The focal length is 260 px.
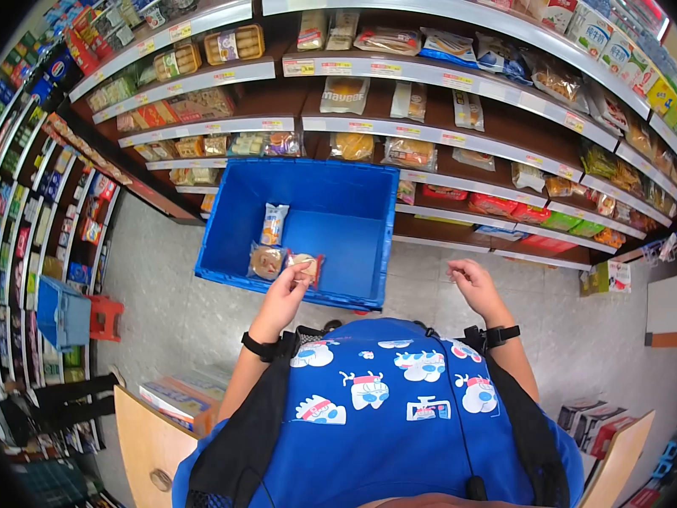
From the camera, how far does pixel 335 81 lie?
62.0 cm

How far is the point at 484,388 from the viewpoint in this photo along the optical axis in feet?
0.739

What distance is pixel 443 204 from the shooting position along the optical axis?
3.408 feet

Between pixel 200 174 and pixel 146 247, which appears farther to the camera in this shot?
pixel 146 247

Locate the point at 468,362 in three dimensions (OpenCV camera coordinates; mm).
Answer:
(156, 132, 266)

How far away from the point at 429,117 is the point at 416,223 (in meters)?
0.810

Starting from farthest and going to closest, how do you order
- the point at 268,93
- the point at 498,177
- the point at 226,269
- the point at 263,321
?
1. the point at 226,269
2. the point at 498,177
3. the point at 268,93
4. the point at 263,321

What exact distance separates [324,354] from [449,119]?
61.8 cm

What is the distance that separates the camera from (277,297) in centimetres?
45.2

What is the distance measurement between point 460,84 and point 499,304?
44.7 cm

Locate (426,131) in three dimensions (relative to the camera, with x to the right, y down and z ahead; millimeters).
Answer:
(223, -312, 585)

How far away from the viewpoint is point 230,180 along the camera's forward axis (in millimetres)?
811

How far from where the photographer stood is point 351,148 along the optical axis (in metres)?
0.795

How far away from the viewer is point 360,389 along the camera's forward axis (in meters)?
0.256

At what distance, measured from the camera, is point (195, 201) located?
4.428 ft

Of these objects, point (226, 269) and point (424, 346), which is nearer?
point (424, 346)

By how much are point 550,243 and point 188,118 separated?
1.791 meters

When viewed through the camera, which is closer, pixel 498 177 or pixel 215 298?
pixel 498 177

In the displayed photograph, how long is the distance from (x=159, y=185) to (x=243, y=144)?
2.289ft

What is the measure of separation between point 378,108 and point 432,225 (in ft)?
2.836

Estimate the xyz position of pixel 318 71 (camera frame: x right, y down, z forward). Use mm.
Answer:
(-46, -388, 454)

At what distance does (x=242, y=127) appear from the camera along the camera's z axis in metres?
0.670

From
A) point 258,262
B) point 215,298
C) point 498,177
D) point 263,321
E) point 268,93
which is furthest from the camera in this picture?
point 215,298
